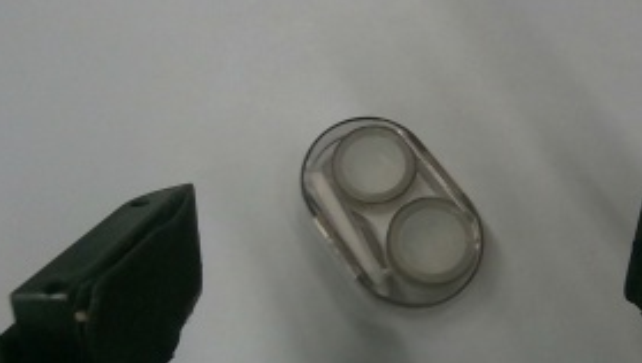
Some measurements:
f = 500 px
Measured in 3D, the distance from pixel <353, 214> to pixel <472, 161> is 2 inches.
The depth of pixel <185, 141> is 7 inches.
Seen from the camera, pixel <373, 93> lies at a depth of 7 inches.
When pixel <468, 269> and pixel <176, 90> are compared by camera distance, the farther is pixel <176, 90>.
